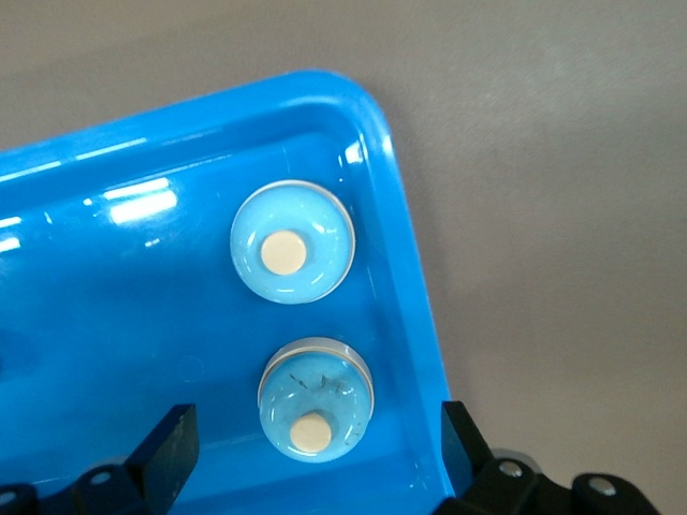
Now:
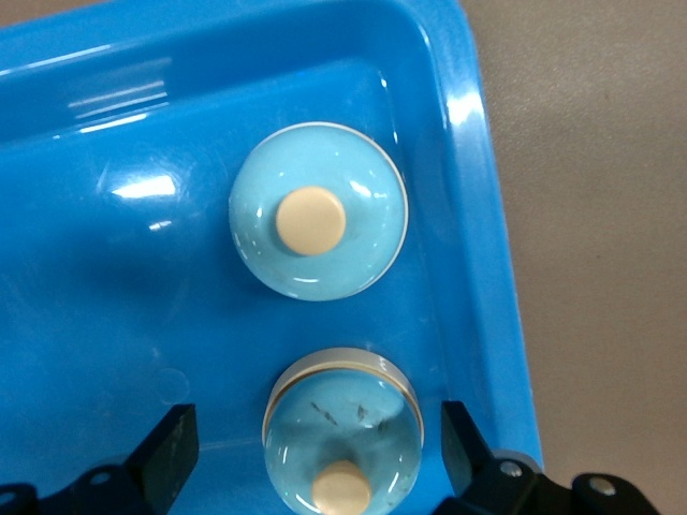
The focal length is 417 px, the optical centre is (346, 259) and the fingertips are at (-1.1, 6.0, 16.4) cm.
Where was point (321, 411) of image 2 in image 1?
[297, 380]
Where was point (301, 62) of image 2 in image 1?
[273, 137]
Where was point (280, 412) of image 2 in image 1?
[269, 383]
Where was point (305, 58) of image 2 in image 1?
[275, 135]
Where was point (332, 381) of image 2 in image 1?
[304, 360]
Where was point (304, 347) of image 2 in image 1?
[286, 337]
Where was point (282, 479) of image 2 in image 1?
[272, 430]
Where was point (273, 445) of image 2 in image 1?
[264, 408]
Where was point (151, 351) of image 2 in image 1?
[174, 343]
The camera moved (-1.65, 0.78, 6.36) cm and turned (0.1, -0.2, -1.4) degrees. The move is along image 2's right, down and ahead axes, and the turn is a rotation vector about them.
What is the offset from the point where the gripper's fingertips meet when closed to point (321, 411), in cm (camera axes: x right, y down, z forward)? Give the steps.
Match in image 1: (297, 380)
Lens distortion: small
Without the rotation = (297, 380) rotated by (-0.1, 0.2, 1.4) degrees = (296, 380)
Parallax in y = 380 − 411 = -31 px
Pixels from centre = 380 − 259 = 121 px
Depth = (focal length × move down − pixels from centre × move ahead) ÷ parallax = (417 × 0.78 − 121 × 6.36) ÷ (-31) = (325.26 − 769.56) ÷ (-31) = -444.3 ÷ (-31) = 14.3 cm
Right of the camera = (x − centre x) × depth ÷ focal length = (321 − 346) × 14.3 ÷ 417 = -0.9 cm
Down from the camera = (y − centre y) × depth ÷ focal length = (411 − 259) × 14.3 ÷ 417 = 5.2 cm
Offset = (right, down, depth) − fingertips = (-0.9, 5.2, 14.3) − (-1.1, 6.0, 16.4) = (0.2, -0.8, -2.1) cm
Between the fingers? yes
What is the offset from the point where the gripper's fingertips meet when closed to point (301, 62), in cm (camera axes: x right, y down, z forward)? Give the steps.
Match in image 1: (273, 137)
Lens distortion: small
Without the rotation = (273, 137) rotated by (-0.1, 0.2, 1.4) degrees = (278, 136)
Parallax in y = 136 − 62 = 74 px
Pixels from centre = 136 − 259 = -123 px
Depth = (focal length × move down − pixels from centre × move ahead) ÷ parallax = (417 × 0.78 − (-123) × 6.36) ÷ 74 = (325.26 − (-782.28)) ÷ 74 = 1107.54 ÷ 74 = 15.0 cm
Right of the camera = (x − centre x) × depth ÷ focal length = (301 − 346) × 15.0 ÷ 417 = -1.6 cm
Down from the camera = (y − centre y) × depth ÷ focal length = (62 − 259) × 15.0 ÷ 417 = -7.1 cm
Offset = (right, down, depth) − fingertips = (-1.6, -7.1, 15.0) − (-1.1, 6.0, 16.4) = (-0.5, -13.1, -1.4) cm
Between the fingers? no
